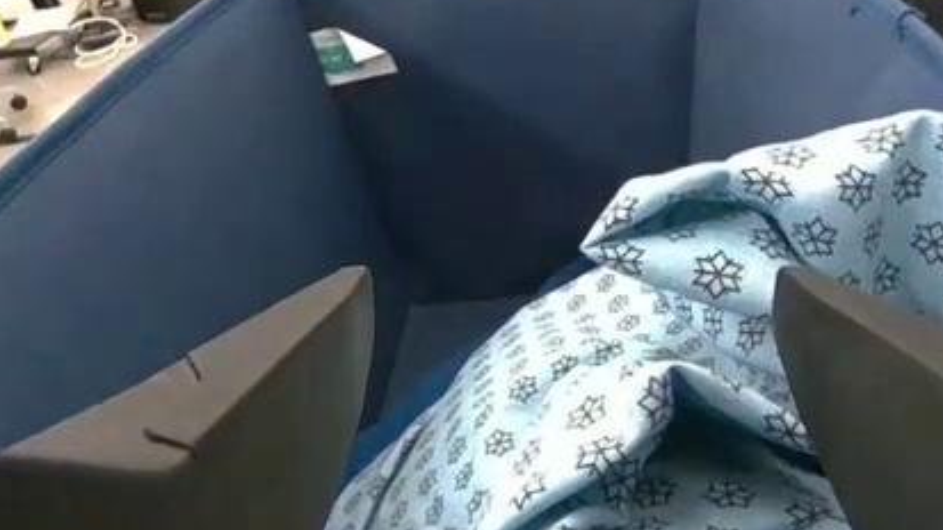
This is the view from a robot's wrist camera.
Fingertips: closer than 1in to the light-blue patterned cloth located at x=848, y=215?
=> No.
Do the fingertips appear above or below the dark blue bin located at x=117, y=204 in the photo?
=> Below.
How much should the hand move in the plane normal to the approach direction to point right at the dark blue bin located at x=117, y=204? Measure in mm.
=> 152mm left; 48mm down.
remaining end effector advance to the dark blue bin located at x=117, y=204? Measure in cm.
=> 14.6cm.
